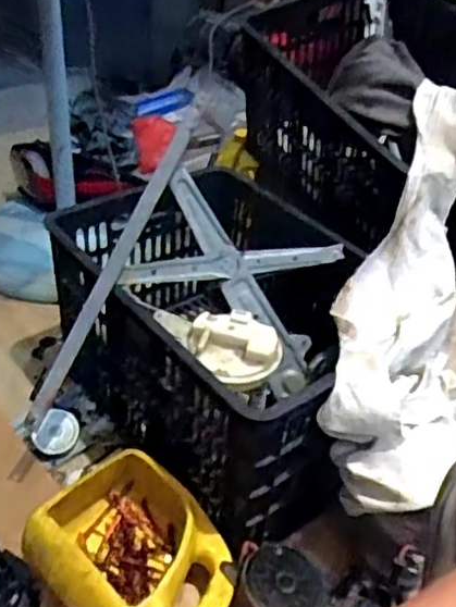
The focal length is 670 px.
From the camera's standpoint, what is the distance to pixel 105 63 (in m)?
2.082

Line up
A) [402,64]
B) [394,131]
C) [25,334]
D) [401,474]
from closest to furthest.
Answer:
[401,474] < [394,131] < [402,64] < [25,334]

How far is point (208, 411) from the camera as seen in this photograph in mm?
843

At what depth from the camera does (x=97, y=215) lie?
106.4 centimetres

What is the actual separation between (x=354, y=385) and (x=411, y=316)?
0.509 feet

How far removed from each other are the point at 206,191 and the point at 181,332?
0.280 m

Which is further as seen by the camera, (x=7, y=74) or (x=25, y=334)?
(x=7, y=74)

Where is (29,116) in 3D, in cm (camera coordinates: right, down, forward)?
(-55.6, -52.4, 187.0)

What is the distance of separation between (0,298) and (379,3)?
90.3cm

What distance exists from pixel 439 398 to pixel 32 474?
0.565 m

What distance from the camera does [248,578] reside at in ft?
2.549

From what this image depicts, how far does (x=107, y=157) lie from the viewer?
54.75 inches

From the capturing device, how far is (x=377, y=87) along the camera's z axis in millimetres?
1034

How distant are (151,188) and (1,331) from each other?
0.514 metres

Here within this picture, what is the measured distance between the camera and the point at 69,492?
790 millimetres

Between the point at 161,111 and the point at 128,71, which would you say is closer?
the point at 161,111

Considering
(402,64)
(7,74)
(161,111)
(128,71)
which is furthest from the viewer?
(7,74)

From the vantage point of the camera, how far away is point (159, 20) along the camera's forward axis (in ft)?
6.582

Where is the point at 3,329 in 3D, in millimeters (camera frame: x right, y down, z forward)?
(-403, 45, 1218)

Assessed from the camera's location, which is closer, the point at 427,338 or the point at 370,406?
the point at 370,406

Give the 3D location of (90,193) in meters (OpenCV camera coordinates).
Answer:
(-0.284, -0.229, 1.384)

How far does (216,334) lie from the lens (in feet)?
2.717
